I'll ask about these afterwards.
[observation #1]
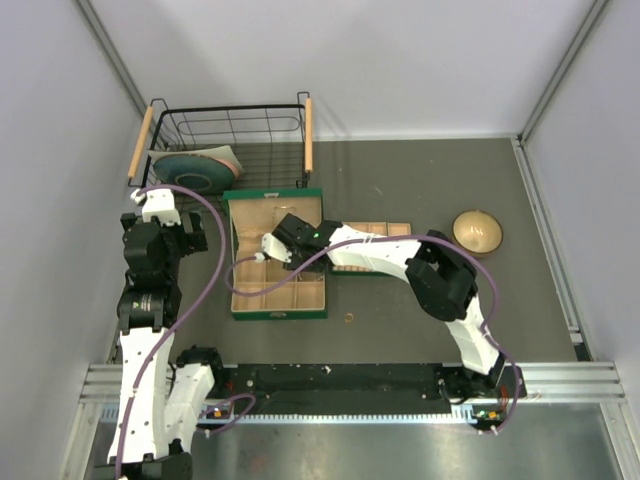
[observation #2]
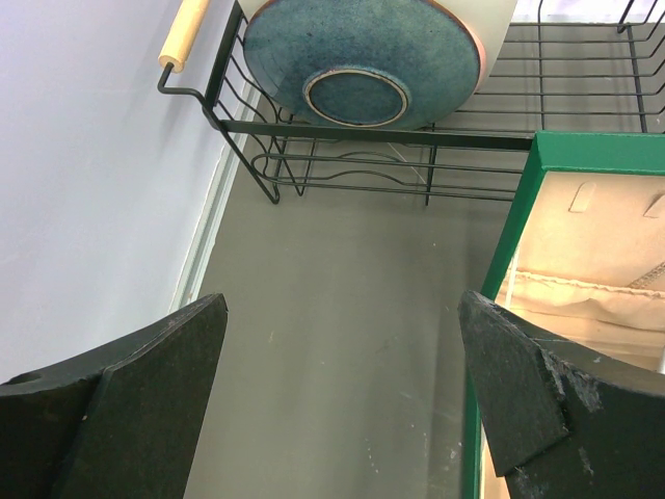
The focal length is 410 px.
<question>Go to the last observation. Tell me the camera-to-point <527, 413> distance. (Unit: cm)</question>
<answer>~9.4 cm</answer>
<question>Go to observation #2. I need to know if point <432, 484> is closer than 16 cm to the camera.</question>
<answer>no</answer>
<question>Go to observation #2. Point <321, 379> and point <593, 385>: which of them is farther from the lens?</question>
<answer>point <321, 379></answer>
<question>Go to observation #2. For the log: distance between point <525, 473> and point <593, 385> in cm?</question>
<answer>~4.0 cm</answer>
